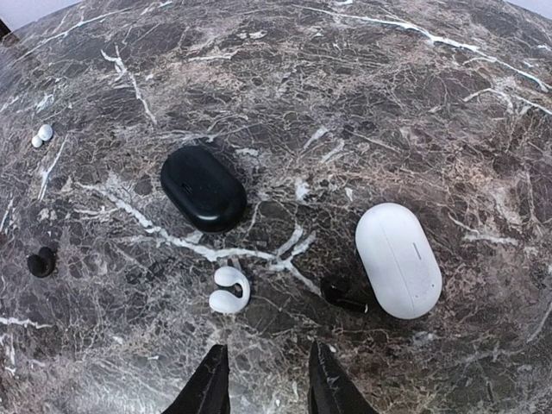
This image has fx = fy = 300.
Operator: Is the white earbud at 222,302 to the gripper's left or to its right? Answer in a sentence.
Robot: To grasp the white earbud at 222,302, the jaws have to slide left.
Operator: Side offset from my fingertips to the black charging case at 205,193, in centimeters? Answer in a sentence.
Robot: The horizontal offset in the image from the tool tip to the black charging case at 205,193 is 3.7 centimetres left.
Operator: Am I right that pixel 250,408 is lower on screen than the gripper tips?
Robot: Yes.
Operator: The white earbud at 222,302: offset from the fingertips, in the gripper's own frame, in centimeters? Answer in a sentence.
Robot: The fingertips will meet the white earbud at 222,302 after a gripper-frame move of 2.5 centimetres left, 2.8 centimetres down and 5.7 centimetres forward.
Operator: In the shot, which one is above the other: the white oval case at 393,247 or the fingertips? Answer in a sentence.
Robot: The white oval case at 393,247 appears above the fingertips in the shot.
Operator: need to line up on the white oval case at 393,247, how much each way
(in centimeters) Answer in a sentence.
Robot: You point straight at the white oval case at 393,247 after moving 6.6 centimetres right and 0.6 centimetres up.
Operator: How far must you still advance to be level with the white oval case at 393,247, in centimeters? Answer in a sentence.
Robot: To be level with the white oval case at 393,247, the gripper must still advance 6.0 centimetres.
